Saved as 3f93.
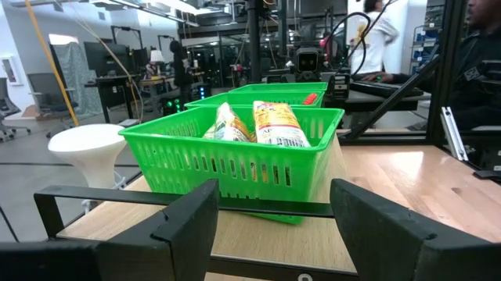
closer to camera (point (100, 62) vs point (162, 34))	point (100, 62)
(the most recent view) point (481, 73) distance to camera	0.78 m
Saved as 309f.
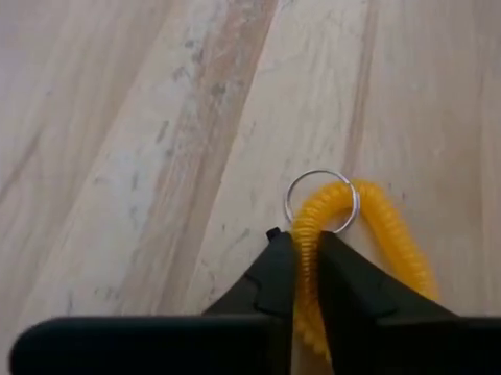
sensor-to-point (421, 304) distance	0.06 m
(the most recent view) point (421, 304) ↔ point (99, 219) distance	0.08 m
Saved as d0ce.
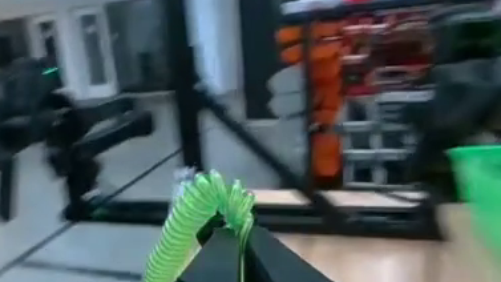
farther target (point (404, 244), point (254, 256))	point (404, 244)
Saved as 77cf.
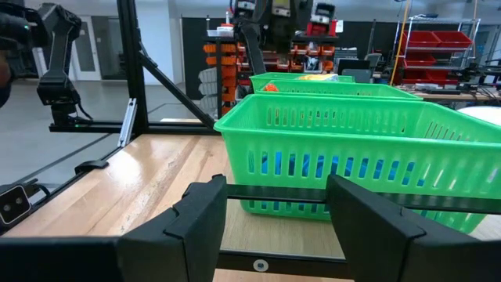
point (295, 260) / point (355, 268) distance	0.23 m
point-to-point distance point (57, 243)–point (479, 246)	0.07 m
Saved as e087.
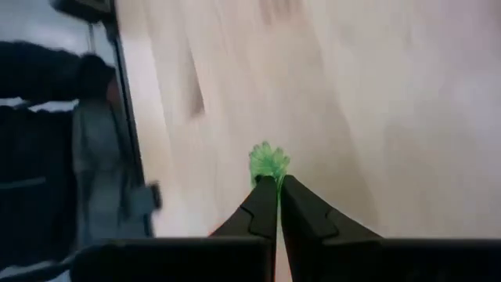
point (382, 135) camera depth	0.12 m
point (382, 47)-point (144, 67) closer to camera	point (382, 47)
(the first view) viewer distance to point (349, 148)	0.67 m
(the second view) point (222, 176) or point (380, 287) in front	point (380, 287)
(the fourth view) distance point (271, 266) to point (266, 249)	0.02 m
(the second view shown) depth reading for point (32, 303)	0.08 m
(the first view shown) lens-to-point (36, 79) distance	3.60 m
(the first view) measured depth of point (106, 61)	3.71 m
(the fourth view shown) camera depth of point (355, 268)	0.08 m
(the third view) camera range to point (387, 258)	0.58 m
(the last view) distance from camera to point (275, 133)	0.16 m
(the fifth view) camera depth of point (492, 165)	0.10 m
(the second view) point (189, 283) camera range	0.08 m
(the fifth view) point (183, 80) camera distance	0.21 m
